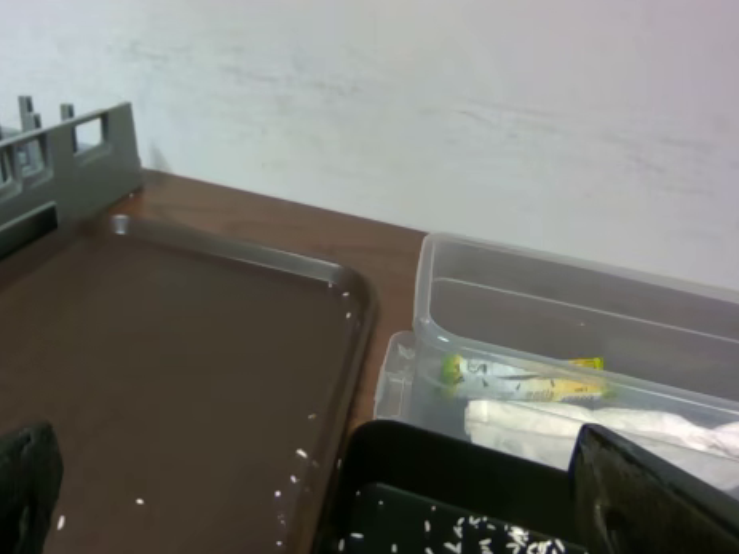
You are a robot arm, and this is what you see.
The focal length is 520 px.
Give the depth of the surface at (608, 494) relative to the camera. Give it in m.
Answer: 0.089 m.
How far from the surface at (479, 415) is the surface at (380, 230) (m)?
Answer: 0.299 m.
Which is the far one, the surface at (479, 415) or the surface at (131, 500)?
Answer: The surface at (479, 415).
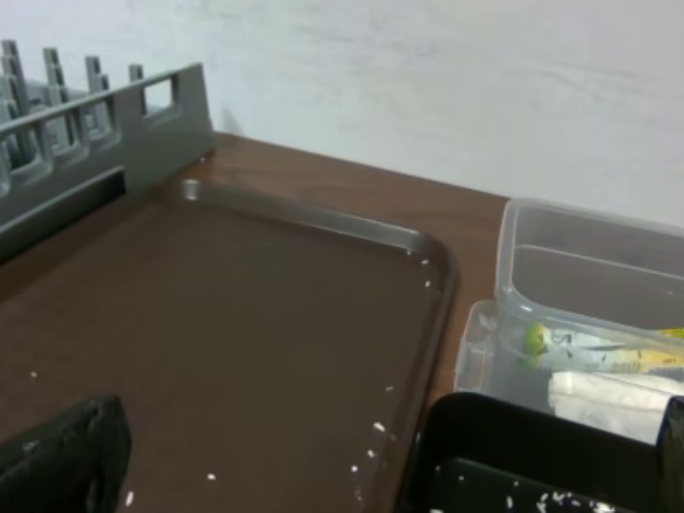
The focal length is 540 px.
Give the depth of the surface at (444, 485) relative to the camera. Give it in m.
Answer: 0.278 m.
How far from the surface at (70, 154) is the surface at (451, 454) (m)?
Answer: 0.364 m.
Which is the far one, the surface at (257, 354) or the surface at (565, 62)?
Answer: The surface at (565, 62).
